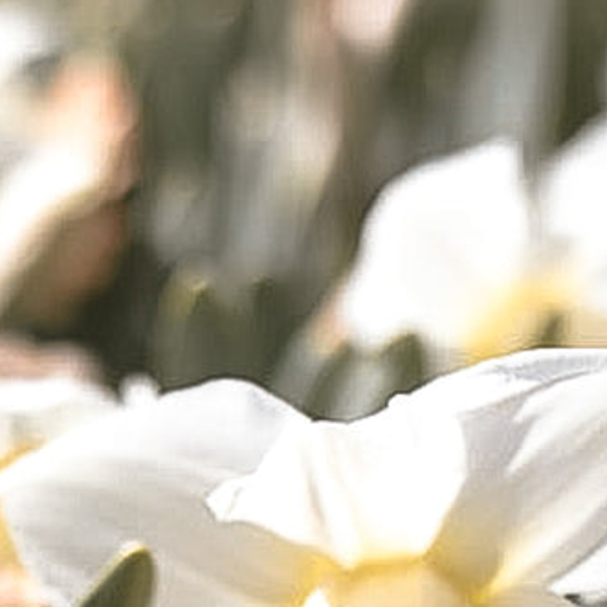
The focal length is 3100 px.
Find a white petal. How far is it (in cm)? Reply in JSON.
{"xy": [156, 514], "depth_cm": 30.3}
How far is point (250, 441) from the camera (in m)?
0.297
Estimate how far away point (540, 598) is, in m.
0.301
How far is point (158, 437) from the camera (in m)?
0.297
